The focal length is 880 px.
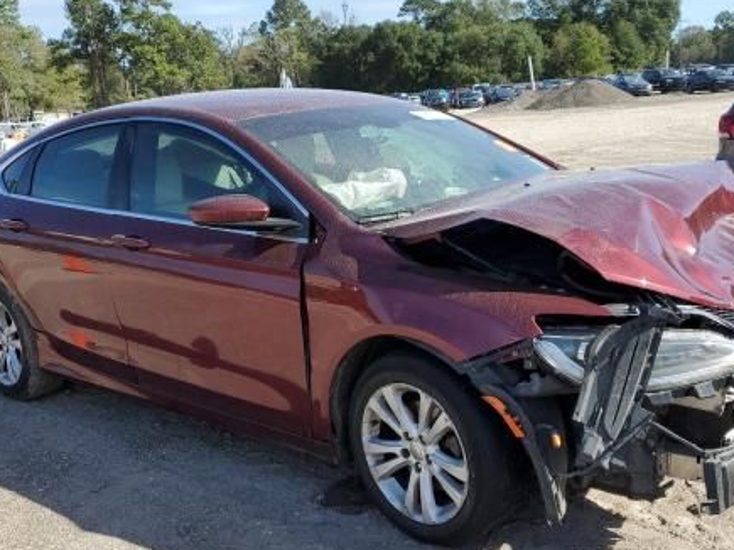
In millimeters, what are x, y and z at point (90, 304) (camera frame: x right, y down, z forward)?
(-1446, 155, 4692)

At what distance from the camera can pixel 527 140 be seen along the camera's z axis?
83.3ft

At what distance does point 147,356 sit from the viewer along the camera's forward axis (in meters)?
4.41

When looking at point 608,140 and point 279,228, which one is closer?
point 279,228

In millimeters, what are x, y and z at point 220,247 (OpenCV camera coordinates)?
(-643, -122, 3914)

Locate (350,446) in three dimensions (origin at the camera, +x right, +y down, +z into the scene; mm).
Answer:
(-69, 706, 3636)

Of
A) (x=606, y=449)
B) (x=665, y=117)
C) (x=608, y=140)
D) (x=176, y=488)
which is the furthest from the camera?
(x=665, y=117)

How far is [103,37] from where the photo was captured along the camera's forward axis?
7588 cm

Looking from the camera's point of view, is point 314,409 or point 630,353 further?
point 314,409

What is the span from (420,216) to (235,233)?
2.75 feet

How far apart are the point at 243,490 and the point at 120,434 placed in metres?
1.13

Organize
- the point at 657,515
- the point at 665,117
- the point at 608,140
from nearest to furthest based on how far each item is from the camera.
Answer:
the point at 657,515, the point at 608,140, the point at 665,117

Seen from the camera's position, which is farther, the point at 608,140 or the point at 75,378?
the point at 608,140

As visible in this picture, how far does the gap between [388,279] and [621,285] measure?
0.86 m

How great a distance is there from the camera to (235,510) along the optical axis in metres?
3.83

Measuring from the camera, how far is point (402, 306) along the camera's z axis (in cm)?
325

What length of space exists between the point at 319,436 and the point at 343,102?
186 centimetres

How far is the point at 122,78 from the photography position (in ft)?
260

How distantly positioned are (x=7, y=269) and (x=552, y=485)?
3652 millimetres

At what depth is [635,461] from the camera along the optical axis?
2918 mm

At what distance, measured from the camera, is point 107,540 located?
12.2 feet

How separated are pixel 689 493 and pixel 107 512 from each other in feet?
8.27

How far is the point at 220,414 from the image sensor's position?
13.5 ft
